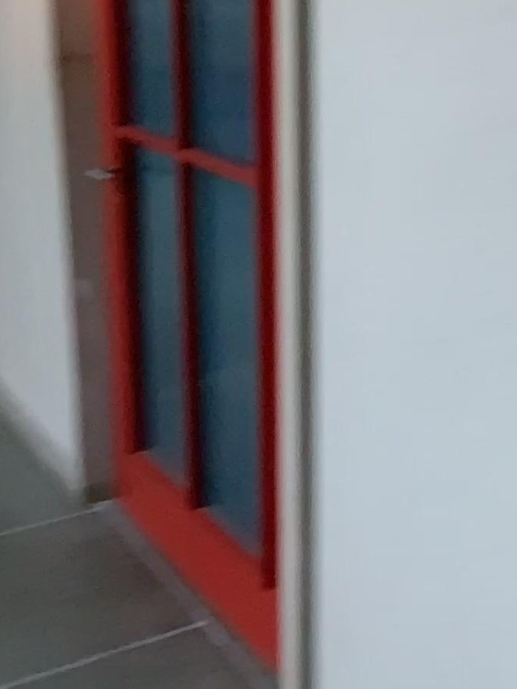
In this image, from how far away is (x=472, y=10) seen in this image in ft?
5.48

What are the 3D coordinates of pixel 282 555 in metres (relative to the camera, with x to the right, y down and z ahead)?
(0.05, 0.40, 2.41)

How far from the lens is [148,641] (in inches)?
113

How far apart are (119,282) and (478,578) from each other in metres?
1.70

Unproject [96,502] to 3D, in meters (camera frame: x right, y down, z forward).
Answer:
(-0.46, 0.44, 3.57)

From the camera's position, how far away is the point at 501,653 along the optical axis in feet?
6.21

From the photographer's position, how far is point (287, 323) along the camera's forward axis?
2.26m

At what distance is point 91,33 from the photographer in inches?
130

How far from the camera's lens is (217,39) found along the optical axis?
9.07 ft

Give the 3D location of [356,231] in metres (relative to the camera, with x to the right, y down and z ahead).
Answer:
(0.17, -0.19, 2.06)

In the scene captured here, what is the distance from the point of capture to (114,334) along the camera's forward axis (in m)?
3.44

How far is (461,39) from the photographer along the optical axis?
171 cm

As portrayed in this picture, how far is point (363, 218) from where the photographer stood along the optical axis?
204 centimetres
